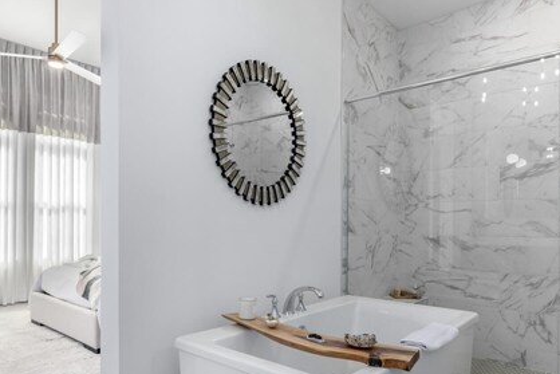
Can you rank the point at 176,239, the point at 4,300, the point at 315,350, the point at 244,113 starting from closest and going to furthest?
1. the point at 315,350
2. the point at 176,239
3. the point at 244,113
4. the point at 4,300

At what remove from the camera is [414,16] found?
3866 mm

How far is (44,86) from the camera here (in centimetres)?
503

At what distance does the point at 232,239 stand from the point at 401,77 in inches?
105

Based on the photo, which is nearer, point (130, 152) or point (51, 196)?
point (130, 152)

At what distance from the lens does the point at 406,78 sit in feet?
13.3

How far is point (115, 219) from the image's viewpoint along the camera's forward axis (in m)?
1.71

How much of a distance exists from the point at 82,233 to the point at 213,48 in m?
4.03

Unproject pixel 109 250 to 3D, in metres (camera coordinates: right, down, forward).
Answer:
(-0.73, 0.27, 1.73)

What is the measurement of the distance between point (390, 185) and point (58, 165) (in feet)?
13.1

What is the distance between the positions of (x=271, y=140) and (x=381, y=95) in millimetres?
1120

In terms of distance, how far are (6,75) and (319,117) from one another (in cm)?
387

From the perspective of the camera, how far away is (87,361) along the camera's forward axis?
9.73 feet

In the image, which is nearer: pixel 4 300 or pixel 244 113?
pixel 244 113

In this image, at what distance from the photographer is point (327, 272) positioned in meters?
2.97

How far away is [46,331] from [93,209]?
2.09 metres

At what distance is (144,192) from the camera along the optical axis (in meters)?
1.82

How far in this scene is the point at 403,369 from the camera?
1443 millimetres

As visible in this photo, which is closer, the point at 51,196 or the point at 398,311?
the point at 398,311

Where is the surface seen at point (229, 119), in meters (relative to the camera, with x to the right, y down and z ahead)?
(-0.27, -0.35, 2.25)

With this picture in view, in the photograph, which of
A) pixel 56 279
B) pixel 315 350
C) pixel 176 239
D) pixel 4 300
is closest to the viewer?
pixel 315 350

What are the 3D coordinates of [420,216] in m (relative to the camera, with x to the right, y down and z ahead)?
(1.08, 0.24, 3.29)

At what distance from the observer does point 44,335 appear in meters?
3.50
